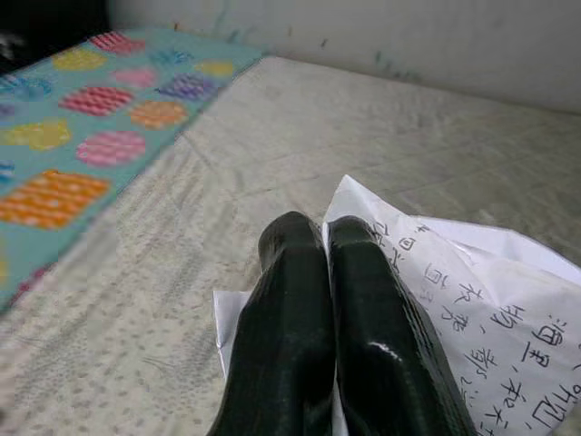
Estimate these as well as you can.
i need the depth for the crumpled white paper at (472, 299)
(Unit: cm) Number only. 8.3
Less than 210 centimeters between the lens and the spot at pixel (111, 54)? yep
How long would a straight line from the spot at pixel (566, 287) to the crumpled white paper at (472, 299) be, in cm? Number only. 1.7
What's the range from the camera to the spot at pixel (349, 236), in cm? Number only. 8.0
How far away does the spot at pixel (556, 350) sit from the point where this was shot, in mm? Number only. 75
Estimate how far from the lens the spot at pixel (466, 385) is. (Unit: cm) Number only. 8.2
